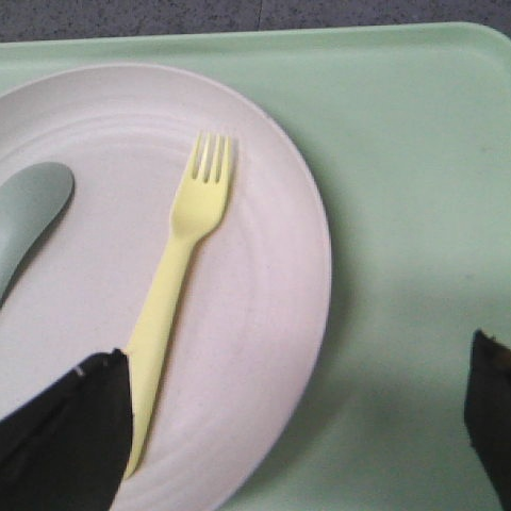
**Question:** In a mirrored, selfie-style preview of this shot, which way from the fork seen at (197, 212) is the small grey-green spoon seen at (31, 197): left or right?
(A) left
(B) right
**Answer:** B

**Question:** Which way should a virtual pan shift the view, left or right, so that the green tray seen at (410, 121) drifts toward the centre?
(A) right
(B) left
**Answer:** A

